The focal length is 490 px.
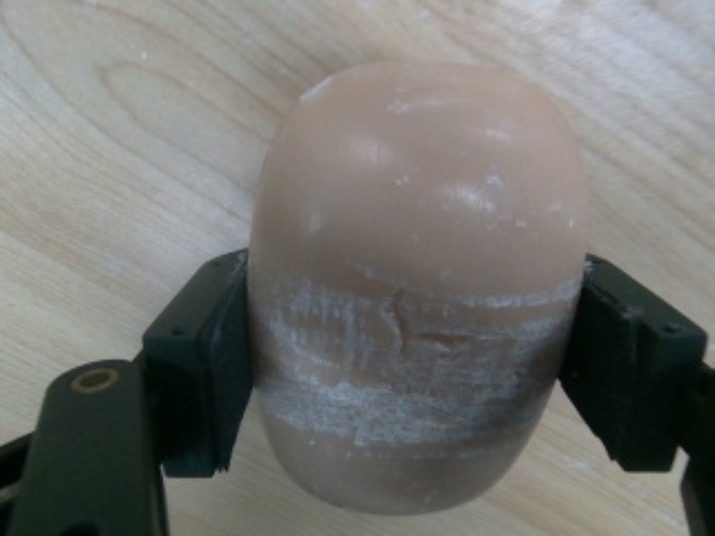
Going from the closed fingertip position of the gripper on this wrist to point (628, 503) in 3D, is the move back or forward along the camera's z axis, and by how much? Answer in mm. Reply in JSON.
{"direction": "forward", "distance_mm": 27}

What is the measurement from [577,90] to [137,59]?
0.087m

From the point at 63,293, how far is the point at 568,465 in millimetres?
141

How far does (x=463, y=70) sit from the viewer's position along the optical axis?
0.069 m

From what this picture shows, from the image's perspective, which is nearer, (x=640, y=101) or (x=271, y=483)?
(x=640, y=101)

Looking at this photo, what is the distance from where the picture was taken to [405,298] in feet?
0.226

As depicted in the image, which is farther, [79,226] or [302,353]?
[79,226]

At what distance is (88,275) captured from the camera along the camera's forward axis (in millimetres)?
118

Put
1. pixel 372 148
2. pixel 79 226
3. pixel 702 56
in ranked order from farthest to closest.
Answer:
pixel 79 226, pixel 702 56, pixel 372 148

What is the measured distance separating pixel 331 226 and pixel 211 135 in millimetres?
49

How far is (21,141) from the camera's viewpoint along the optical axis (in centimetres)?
10.5

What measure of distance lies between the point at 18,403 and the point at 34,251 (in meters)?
0.049

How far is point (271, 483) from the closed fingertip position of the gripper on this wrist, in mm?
76

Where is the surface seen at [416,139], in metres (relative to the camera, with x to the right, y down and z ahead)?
(0.008, -0.017, 0.064)

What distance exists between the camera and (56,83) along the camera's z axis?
9.9cm

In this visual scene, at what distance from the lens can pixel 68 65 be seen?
0.321 feet

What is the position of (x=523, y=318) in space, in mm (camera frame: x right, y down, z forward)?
(25, 7, 71)

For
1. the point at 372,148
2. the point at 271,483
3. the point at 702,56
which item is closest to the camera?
the point at 372,148

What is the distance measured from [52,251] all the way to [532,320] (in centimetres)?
10.8

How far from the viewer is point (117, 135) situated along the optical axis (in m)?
0.103

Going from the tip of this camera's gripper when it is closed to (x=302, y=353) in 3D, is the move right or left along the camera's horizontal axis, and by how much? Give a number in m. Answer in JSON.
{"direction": "left", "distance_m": 0.021}

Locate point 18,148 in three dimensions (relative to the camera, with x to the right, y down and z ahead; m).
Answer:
(-0.072, -0.026, 0.106)

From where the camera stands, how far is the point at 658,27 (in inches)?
3.46

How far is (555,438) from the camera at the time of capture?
131 mm

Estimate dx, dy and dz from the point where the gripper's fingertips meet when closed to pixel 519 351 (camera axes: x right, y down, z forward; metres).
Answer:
(0.012, 0.006, -0.039)

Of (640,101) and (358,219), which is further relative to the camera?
(640,101)
